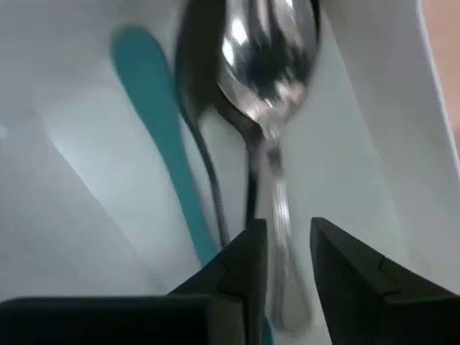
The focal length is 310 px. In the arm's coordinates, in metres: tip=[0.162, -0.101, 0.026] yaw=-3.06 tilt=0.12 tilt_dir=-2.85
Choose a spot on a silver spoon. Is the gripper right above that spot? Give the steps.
Silver spoon: at (269, 37)
Where the gripper would land: (279, 197)
Offset right in the picture ≈ -0.005 m
Offset up in the picture ≈ 0.065 m
Picture right, in the arm's axes = (cos(yaw), sin(yaw)) = (cos(-3.06), sin(-3.06)) = (-0.997, -0.082)
Picture up, in the arm's axes = (-sin(yaw), cos(yaw)) = (0.082, -0.997)
Move = offset right × picture right + offset up × picture up = -0.005 × (-0.997, -0.082) + 0.065 × (0.082, -0.997) = (0.010, -0.064) m
Target = tip + move = (0.162, -0.101) + (0.010, -0.064) = (0.172, -0.165) m
Length of the move = √(0.010² + (-0.064)²) = 0.065 m
Lined up (within 0.02 m)? 0.065 ≥ 0.02, so no
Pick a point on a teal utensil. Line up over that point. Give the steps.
Teal utensil: at (140, 61)
Where the gripper would land: (279, 197)
Offset right in the picture ≈ -0.053 m
Offset up in the picture ≈ 0.056 m
Picture right, in the arm's axes = (cos(yaw), sin(yaw)) = (cos(-3.06), sin(-3.06)) = (-0.997, -0.082)
Picture up, in the arm's axes = (-sin(yaw), cos(yaw)) = (0.082, -0.997)
Move = offset right × picture right + offset up × picture up = -0.053 × (-0.997, -0.082) + 0.056 × (0.082, -0.997) = (0.057, -0.051) m
Target = tip + move = (0.162, -0.101) + (0.057, -0.051) = (0.219, -0.152) m
Length of the move = √(0.057² + (-0.051)²) = 0.076 m
Lined up before the move (within 0.02 m)? 0.076 ≥ 0.02, so no
